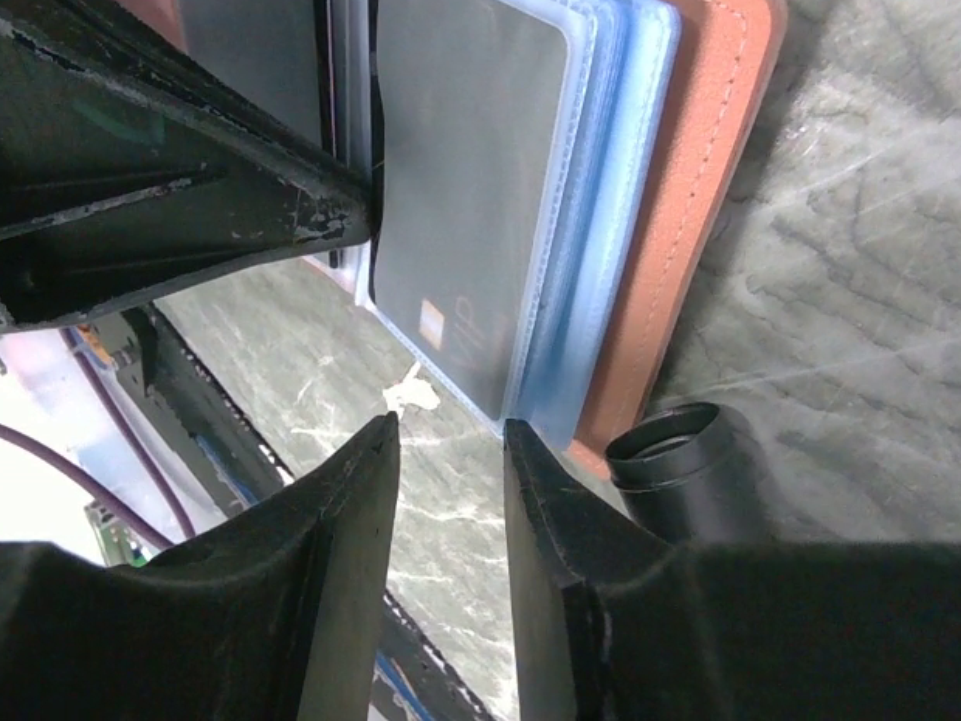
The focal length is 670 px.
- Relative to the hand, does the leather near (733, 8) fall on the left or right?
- Right
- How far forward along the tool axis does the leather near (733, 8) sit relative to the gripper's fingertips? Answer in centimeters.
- 0.7 cm
